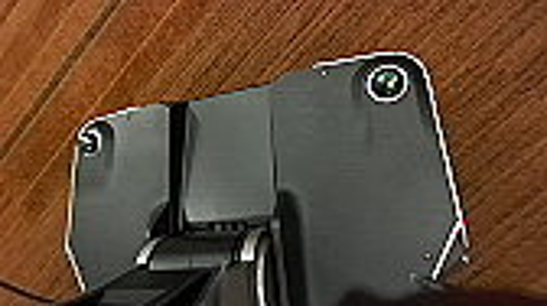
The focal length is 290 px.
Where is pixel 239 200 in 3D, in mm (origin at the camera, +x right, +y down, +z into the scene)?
(-55, 78, 482)

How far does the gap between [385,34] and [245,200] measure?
0.507 m

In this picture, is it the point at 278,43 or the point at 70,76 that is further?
the point at 70,76

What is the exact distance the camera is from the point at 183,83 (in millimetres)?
818

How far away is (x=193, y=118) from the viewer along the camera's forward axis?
516mm

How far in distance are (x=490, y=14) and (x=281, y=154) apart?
1.866ft

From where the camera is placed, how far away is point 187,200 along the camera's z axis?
20.39 inches

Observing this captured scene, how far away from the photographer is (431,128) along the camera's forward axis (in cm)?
39.2

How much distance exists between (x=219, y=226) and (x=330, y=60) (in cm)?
46.7

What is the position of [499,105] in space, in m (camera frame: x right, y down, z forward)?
(0.475, -0.099, 0.614)

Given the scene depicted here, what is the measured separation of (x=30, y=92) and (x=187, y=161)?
2.733 feet

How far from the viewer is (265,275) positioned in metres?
0.348

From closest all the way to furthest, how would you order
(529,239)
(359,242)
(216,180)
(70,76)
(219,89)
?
(359,242), (216,180), (529,239), (219,89), (70,76)

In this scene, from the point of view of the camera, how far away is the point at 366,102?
1.393 feet

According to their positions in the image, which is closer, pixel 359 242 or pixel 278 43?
pixel 359 242

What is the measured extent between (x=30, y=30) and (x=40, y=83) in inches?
7.66

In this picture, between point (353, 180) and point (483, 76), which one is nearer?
point (353, 180)

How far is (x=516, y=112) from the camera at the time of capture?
0.606 metres

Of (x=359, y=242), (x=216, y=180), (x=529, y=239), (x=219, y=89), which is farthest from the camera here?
(x=219, y=89)

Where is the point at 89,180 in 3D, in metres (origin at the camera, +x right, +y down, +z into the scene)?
(-0.346, 0.053, 0.556)

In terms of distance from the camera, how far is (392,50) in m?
0.672

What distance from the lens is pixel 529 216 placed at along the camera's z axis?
59.5 centimetres

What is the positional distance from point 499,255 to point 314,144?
49.6cm
